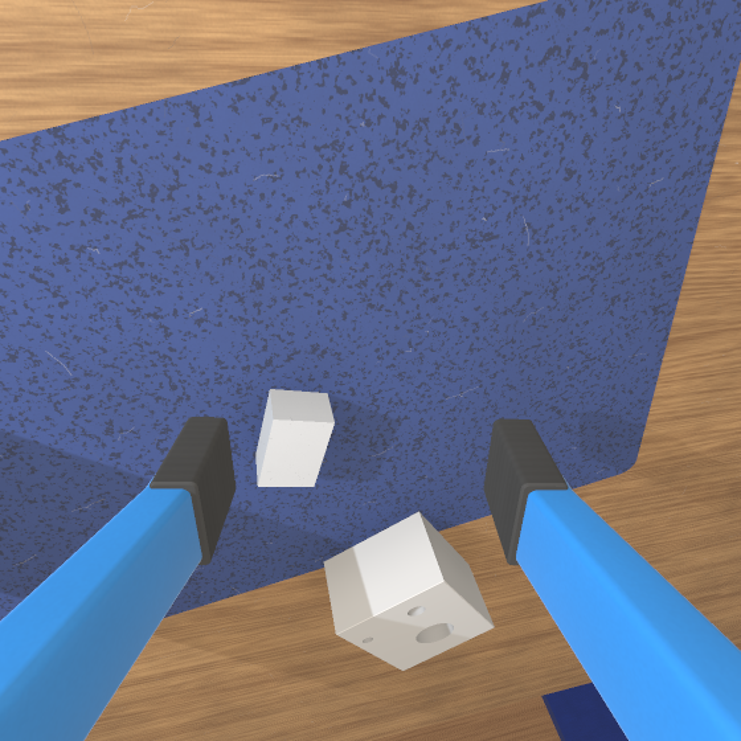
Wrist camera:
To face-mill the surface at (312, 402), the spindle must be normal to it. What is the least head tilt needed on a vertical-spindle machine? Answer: 90 deg
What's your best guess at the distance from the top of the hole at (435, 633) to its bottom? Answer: 0.8 centimetres
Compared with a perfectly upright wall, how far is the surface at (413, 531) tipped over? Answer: 0 deg
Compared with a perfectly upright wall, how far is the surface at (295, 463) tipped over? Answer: 90 deg
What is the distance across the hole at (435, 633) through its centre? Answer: 2.6 centimetres
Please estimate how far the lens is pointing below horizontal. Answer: 50 deg
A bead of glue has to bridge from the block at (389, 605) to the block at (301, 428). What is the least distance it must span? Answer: 9.3 centimetres
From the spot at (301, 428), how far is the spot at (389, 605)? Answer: 13.7 centimetres
